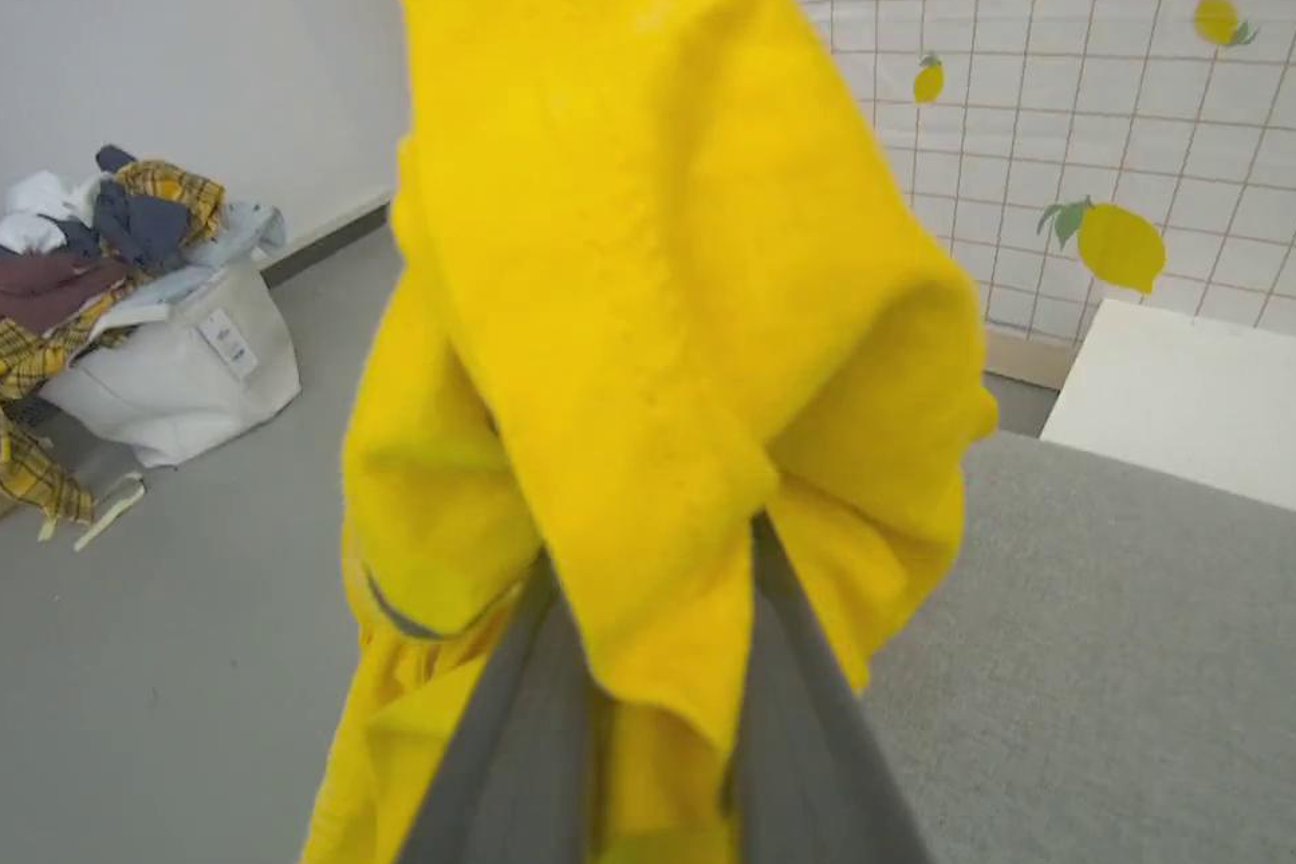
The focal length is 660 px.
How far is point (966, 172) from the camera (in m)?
0.694
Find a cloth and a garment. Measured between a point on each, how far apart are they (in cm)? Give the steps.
Cloth: at (8, 361), depth ≈ 81.1 cm
Garment: at (31, 290), depth ≈ 80.7 cm
Difference across the image ≈ 9.7 cm
Depth difference = 81.1 − 80.7 = 0.4 cm
Total distance = √(difference across the image² + depth difference²) = √(9.7² + 0.4²) = 9.7 cm
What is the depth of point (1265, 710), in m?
0.188
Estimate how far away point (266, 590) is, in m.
0.811
